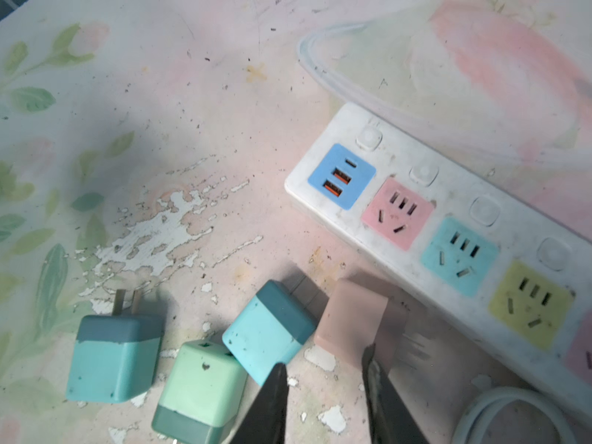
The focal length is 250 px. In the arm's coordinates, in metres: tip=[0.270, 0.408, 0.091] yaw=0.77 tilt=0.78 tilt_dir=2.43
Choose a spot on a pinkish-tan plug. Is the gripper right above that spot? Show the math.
Pinkish-tan plug: pixel (350, 315)
Spot straight below the gripper: (329, 355)
Offset right in the picture ≈ 0.012 m
Offset up in the picture ≈ 0.019 m
Picture right, in the arm's axes = (cos(yaw), sin(yaw)) = (cos(0.77), sin(0.77)) = (0.718, 0.696)
Picture up, in the arm's axes = (-sin(yaw), cos(yaw)) = (-0.696, 0.718)
Move = offset right × picture right + offset up × picture up = 0.012 × (0.718, 0.696) + 0.019 × (-0.696, 0.718) = (-0.005, 0.022) m
Goal = tip + move = (0.270, 0.408) + (-0.005, 0.022) = (0.265, 0.430) m
Distance to move = √((-0.005)² + 0.022²) = 0.023 m
Lined up (within 0.02 m)? 0.023 ≥ 0.02, so no
